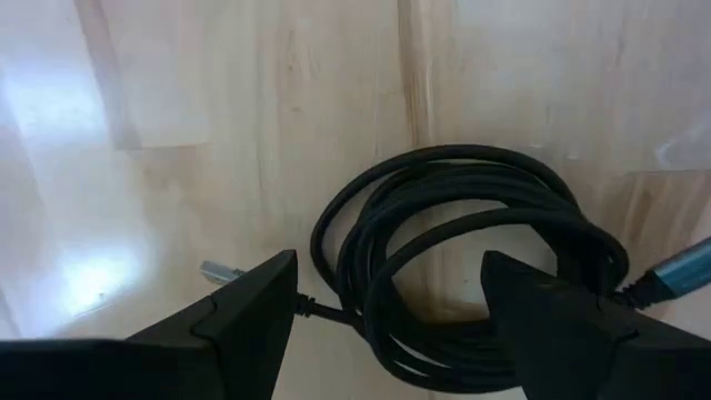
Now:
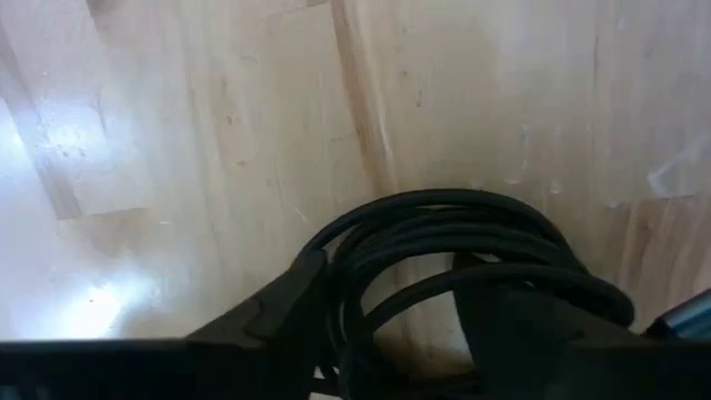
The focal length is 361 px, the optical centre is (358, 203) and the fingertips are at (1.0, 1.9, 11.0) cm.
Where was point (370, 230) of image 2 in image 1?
[404, 179]
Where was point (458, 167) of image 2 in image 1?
[490, 129]
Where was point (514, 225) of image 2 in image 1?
[531, 181]
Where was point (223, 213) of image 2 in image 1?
[272, 155]
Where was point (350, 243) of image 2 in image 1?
[385, 189]
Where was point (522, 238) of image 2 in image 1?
[536, 192]
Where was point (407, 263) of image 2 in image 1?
[435, 208]
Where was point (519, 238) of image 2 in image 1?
[532, 191]
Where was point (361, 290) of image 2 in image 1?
[388, 235]
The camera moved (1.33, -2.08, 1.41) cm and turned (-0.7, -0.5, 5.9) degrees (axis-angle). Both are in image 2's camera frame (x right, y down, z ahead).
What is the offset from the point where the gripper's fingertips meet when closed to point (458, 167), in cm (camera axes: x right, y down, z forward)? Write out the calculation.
Same point in image 1: (490, 129)
Lens distortion: small
Corrected for the turn = (490, 129) rotated by (0.7, 0.5, -5.9) degrees = (485, 111)
Shift in y = 111 − 167 = -56 px
Pixels from centre = 111 − 203 = -92 px
Depth = (focal length × move down − pixels from centre × move ahead) ÷ shift = (361 × (-2.08) − (-92) × 1.41) ÷ (-56) = (-750.88 − (-129.72)) ÷ (-56) = -621.16 ÷ (-56) = 11.1 cm
Right of the camera = (x − centre x) × depth ÷ focal length = (458 − 358) × 11.1 ÷ 361 = 3.1 cm
Down from the camera = (y − centre y) × depth ÷ focal length = (167 − 203) × 11.1 ÷ 361 = -1.1 cm
From the fingertips = (right, down, depth) − fingertips = (3.1, -1.1, 11.1) − (1.0, 1.9, 11.0) = (2.1, -3.0, 0.1) cm
Would the fingertips close on that exact spot? no
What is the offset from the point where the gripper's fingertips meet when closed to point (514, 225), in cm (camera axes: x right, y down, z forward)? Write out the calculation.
Same point in image 1: (531, 181)
Lens distortion: small
Corrected for the turn = (531, 181) rotated by (0.7, 0.5, -5.9) degrees = (532, 159)
Shift in y = 159 − 225 = -66 px
Pixels from centre = 159 − 203 = -44 px
Depth = (focal length × move down − pixels from centre × move ahead) ÷ shift = (361 × (-2.08) − (-44) × 1.41) ÷ (-66) = (-750.88 − (-62.04)) ÷ (-66) = -688.84 ÷ (-66) = 10.4 cm
Right of the camera = (x − centre x) × depth ÷ focal length = (514 − 358) × 10.4 ÷ 361 = 4.5 cm
Down from the camera = (y − centre y) × depth ÷ focal length = (225 − 203) × 10.4 ÷ 361 = 0.6 cm
From the fingertips = (right, down, depth) − fingertips = (4.5, 0.6, 10.4) − (1.0, 1.9, 11.0) = (3.5, -1.3, -0.6) cm
Would the fingertips close on that exact spot? maybe
